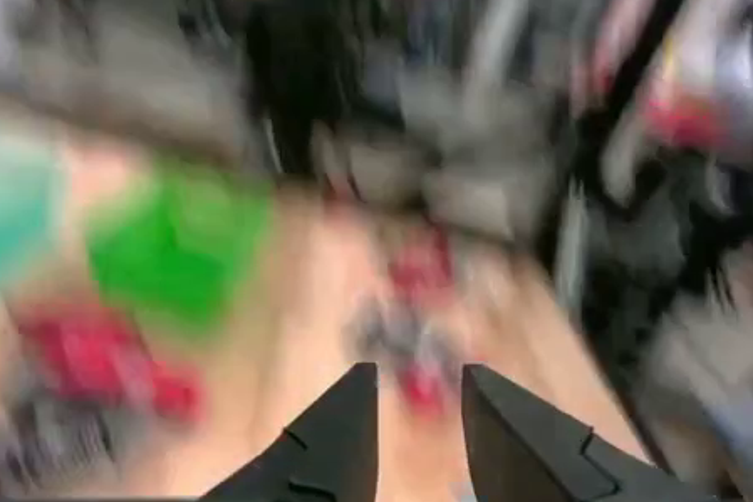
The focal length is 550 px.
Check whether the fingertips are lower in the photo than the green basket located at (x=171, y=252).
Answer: yes
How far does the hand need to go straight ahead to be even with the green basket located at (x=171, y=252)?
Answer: 34.8 centimeters
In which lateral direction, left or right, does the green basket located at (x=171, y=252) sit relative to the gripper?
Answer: left
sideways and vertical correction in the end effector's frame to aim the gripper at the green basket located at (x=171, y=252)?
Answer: left by 18.2 centimeters, down by 7.1 centimeters
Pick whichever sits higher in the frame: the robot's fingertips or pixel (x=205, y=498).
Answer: the robot's fingertips
